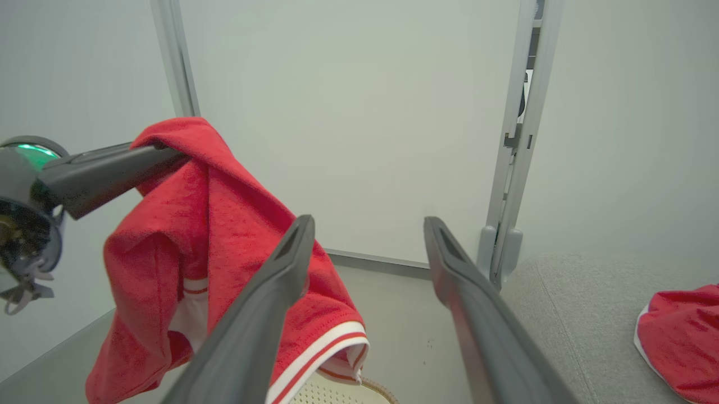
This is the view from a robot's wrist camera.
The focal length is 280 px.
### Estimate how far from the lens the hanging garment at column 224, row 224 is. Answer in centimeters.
It's about 17.2 cm away.

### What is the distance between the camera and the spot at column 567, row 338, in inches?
About 12.7 in.

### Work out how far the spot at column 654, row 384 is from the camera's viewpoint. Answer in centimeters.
It's about 24.1 cm away.

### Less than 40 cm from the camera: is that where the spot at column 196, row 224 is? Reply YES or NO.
YES

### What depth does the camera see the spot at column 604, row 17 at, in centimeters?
Roughly 55.2 cm.

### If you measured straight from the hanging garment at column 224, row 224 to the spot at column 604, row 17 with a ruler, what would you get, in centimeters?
About 81.7 cm, straight-line.

